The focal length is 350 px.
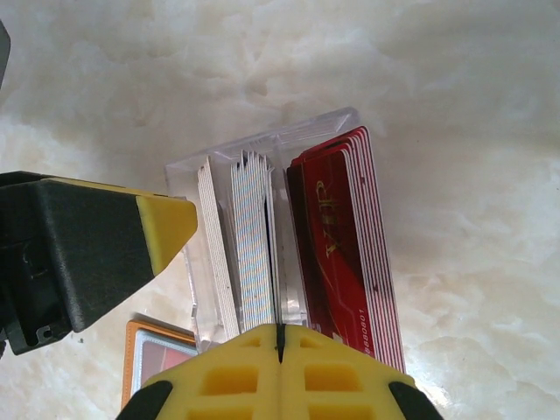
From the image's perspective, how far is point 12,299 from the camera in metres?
0.124

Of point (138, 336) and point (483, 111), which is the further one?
point (138, 336)

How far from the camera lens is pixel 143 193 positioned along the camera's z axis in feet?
0.556

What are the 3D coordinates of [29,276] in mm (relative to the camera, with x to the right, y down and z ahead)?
(-93, 23, 126)

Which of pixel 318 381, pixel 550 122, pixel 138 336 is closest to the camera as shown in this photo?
pixel 318 381

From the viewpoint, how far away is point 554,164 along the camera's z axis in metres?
0.154

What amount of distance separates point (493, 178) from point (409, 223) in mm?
43

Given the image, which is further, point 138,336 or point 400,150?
point 138,336

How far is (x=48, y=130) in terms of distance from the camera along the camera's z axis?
0.839 feet

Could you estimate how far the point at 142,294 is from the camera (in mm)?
243

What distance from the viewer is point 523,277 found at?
6.41 inches

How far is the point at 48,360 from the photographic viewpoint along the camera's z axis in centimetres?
28.6

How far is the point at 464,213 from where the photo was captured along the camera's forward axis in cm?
16.8

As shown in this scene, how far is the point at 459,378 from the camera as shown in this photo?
17.7cm

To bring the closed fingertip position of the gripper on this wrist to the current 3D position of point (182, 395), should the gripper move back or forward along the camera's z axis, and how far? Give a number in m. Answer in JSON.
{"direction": "back", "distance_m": 0.034}

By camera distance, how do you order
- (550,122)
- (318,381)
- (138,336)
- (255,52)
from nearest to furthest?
(318,381) → (550,122) → (255,52) → (138,336)

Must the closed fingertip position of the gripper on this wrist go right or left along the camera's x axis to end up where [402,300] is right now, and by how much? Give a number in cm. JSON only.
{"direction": "right", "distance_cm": 6.4}

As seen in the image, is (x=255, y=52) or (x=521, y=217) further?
(x=255, y=52)

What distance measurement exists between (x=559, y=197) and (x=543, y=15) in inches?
3.16

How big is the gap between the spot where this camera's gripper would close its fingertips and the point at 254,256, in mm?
39

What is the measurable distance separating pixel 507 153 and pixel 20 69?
32.9 centimetres

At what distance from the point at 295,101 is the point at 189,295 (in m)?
0.140

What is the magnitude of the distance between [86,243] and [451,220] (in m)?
0.165

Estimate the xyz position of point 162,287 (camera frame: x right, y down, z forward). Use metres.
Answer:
(-0.081, 0.051, 0.236)

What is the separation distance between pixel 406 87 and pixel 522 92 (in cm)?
5.0

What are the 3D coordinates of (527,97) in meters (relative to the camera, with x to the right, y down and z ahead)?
(0.112, -0.053, 0.154)

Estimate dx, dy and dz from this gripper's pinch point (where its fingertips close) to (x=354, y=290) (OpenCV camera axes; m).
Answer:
(0.023, -0.011, 0.017)
